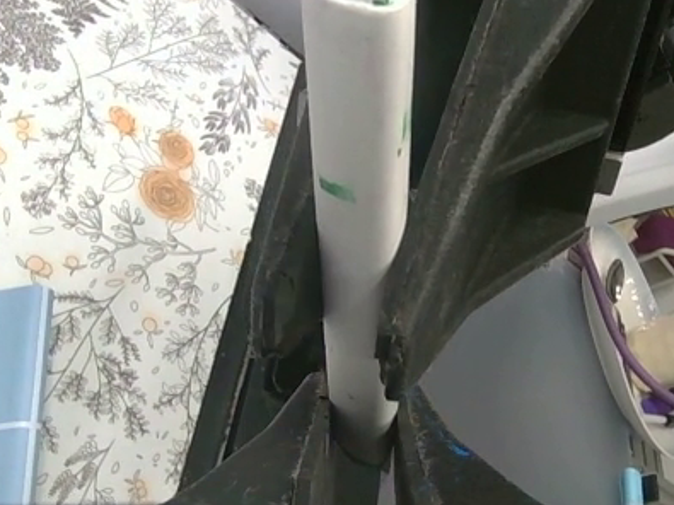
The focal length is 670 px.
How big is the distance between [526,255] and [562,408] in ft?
1.957

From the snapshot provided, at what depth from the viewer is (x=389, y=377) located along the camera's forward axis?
0.305 feet

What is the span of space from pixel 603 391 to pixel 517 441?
0.713 feet

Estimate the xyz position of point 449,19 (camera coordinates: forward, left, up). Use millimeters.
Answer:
(143, -24, 48)

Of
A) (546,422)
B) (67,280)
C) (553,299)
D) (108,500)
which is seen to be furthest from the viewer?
(553,299)

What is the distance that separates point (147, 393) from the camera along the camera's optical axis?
372mm

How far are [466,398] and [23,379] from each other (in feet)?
1.217

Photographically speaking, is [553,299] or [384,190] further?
[553,299]

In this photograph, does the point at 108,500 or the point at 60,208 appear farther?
the point at 60,208

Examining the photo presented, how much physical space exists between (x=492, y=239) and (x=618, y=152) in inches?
1.92

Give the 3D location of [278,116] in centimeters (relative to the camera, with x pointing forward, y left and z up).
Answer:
(56.8, 4.7, 11.1)

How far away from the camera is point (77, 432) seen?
0.337m

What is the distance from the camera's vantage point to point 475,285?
0.120 metres

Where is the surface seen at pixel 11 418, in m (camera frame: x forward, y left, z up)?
(0.303, 0.147, -0.075)

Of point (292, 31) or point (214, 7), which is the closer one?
point (214, 7)

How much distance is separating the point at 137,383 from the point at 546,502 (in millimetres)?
400

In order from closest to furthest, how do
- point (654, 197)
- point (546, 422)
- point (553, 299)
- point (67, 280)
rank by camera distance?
point (67, 280) < point (654, 197) < point (546, 422) < point (553, 299)

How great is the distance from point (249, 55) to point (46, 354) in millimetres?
339

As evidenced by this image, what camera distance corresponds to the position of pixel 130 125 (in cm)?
45.4

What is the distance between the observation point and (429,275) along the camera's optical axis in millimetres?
93

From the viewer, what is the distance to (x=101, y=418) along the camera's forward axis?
0.348 meters

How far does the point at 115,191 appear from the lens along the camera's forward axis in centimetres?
42.2

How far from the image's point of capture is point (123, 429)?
35.3 cm
